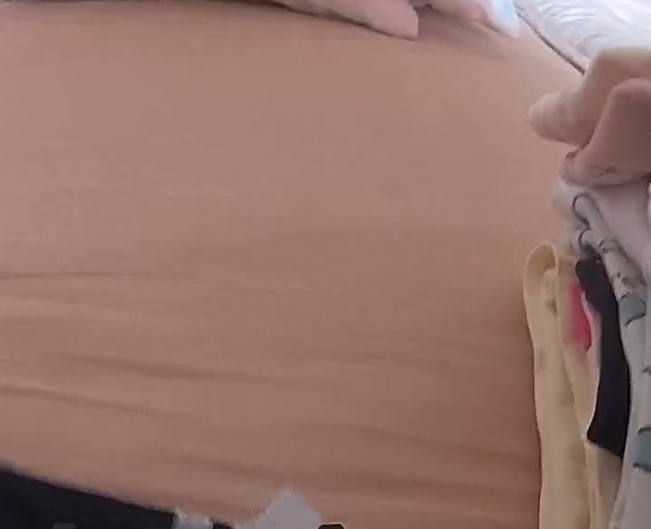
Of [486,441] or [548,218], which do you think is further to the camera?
[548,218]

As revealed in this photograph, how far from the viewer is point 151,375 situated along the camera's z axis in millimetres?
169

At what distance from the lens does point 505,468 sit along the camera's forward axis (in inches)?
6.50

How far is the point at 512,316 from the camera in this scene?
0.220 metres

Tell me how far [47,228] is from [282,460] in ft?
0.463

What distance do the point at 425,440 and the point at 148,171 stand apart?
6.88 inches

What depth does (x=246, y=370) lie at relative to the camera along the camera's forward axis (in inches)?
6.94

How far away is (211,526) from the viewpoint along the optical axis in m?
0.134

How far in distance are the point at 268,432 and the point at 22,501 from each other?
0.074 meters

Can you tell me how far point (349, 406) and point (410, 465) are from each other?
2.7 centimetres

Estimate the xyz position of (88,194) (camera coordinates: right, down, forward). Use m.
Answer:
(-0.104, -0.035, 0.238)

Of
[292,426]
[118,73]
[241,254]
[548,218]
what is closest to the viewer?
[292,426]

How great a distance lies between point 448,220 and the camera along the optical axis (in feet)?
0.857

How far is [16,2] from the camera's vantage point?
494 millimetres

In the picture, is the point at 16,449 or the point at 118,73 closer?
the point at 16,449

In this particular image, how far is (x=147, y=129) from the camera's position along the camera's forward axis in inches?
11.41

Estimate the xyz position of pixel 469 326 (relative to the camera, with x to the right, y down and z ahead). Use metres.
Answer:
(0.055, 0.021, 0.210)

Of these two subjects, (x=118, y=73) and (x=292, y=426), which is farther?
(x=118, y=73)

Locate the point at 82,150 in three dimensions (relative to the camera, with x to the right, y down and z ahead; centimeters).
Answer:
(-11.9, -6.3, 26.7)

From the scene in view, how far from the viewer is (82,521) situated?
0.127m

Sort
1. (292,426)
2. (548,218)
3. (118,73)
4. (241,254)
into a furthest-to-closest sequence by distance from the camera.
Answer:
(118,73)
(548,218)
(241,254)
(292,426)

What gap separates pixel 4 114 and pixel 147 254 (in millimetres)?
175

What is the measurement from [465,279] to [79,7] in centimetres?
44.8
